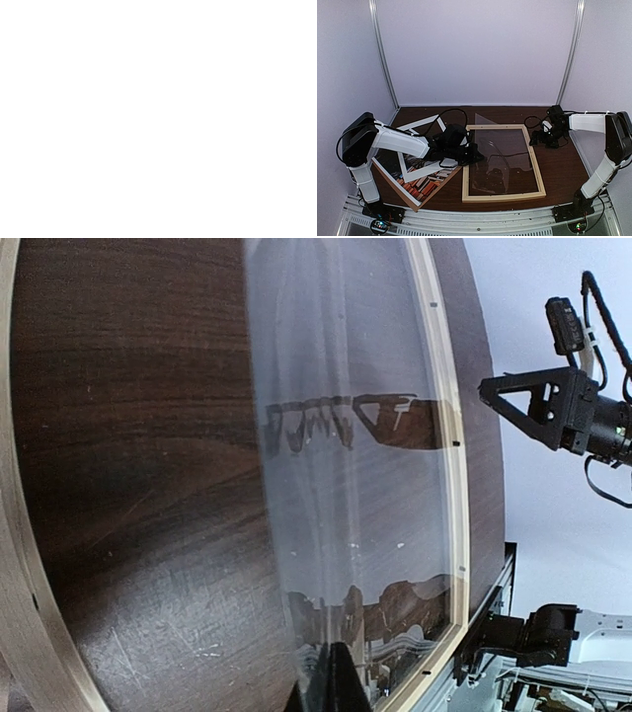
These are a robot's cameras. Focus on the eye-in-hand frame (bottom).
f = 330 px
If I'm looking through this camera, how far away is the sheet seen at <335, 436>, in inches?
8 in
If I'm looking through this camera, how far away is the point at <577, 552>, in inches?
20 in
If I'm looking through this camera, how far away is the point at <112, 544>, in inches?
4 in
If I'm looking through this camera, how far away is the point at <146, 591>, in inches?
5 in
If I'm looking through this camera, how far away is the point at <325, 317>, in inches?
8 in
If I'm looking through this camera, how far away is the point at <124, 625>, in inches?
4 in
